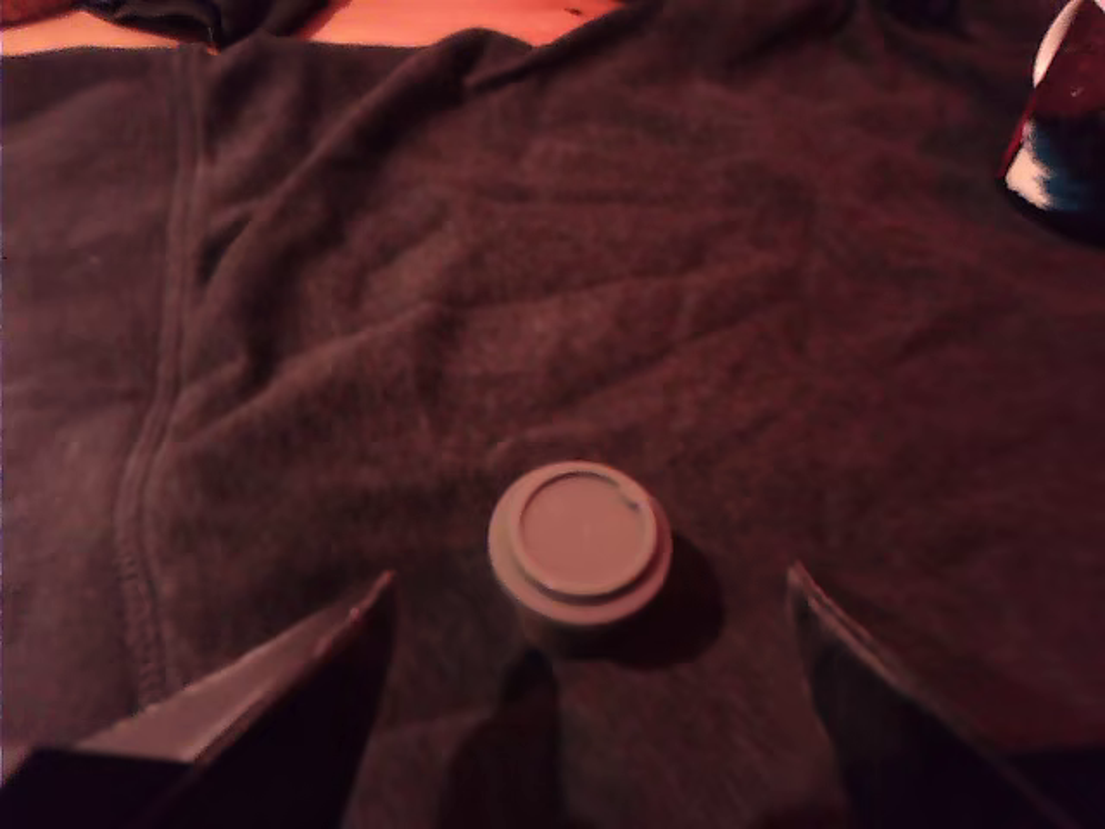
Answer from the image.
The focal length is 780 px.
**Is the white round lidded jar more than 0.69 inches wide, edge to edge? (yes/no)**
Yes.

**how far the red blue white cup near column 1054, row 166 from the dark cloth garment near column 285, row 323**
11.7 inches.

